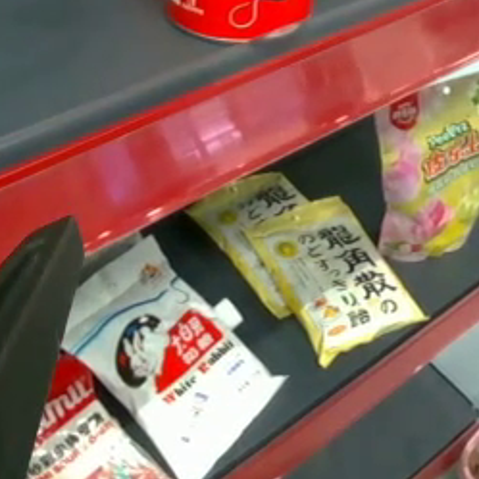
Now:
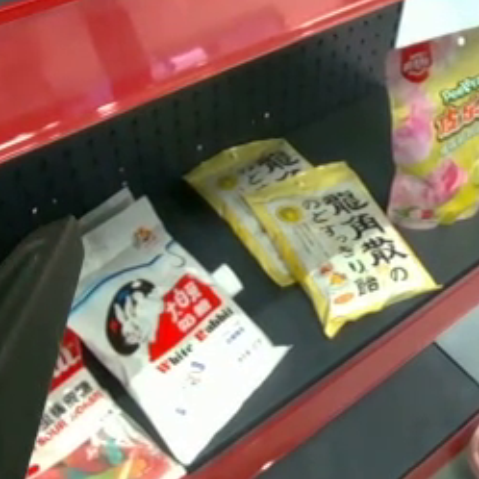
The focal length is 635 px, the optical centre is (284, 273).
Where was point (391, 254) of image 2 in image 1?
[381, 287]
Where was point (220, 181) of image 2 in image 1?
[220, 216]
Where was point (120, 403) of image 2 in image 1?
[129, 431]
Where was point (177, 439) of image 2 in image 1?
[182, 465]
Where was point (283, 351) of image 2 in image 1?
[280, 381]
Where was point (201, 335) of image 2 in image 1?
[203, 367]
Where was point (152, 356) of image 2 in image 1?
[159, 388]
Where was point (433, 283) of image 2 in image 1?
[421, 315]
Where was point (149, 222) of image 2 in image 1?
[154, 258]
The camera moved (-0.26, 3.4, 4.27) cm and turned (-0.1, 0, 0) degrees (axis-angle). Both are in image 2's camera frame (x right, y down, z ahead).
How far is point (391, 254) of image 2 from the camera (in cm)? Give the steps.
Same point in image 1: (381, 287)
Lens distortion: small
With the camera's turn undone = (381, 287) rotated by (0.1, 0, 0) degrees = (381, 286)
Parallax in y = 286 - 254 = 32 px
Pixels from centre = 286 - 273 = 13 px
Depth = (focal length * move down - pixels from centre * move ahead) / parallax = (635 * 3.4 - 13 * 4.27) / 32 = (2159 - 55.51) / 32 = 2103.49 / 32 = 65.7 cm
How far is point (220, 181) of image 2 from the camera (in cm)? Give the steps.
Same point in image 1: (220, 216)
Lens distortion: small
With the camera's turn undone = (220, 216) rotated by (0.1, 0, 0) degrees = (220, 215)
Parallax in y = 215 - 181 = 34 px
Pixels from centre = 215 - 273 = -58 px
Depth = (focal length * move down - pixels from centre * move ahead) / parallax = (635 * 3.4 - (-58) * 4.27) / 34 = (2159 - (-247.66)) / 34 = 2406.66 / 34 = 70.8 cm
